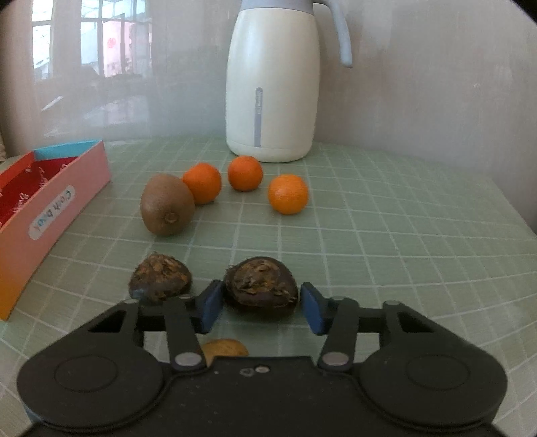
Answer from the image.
Since the box seen at (50, 215) won't move, the tan fruit seen at (224, 350) must go to the left in the image to meet it.
the on-screen vertical direction for getting the tan fruit seen at (224, 350) to the dark brown fruit seen at (262, 284) is up
Since the dark brown fruit seen at (262, 284) won't move, the kiwi seen at (167, 204) must go to the right in the image to meet it.
